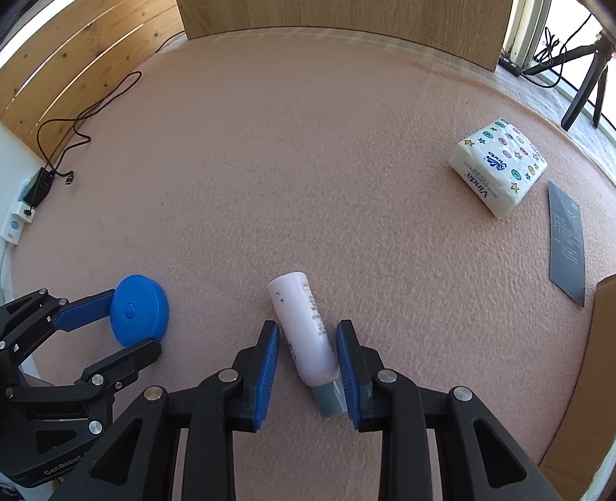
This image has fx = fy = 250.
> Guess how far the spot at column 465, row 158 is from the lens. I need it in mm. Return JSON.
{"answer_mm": 130}
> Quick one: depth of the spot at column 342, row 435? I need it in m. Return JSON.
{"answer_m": 0.11}
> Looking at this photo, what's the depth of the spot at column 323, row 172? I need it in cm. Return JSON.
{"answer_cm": 16}
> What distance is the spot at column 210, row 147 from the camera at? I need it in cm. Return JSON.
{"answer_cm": 19}
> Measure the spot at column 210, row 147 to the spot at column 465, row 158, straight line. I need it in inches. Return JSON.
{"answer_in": 8}
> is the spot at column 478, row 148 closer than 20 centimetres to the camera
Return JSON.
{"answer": true}
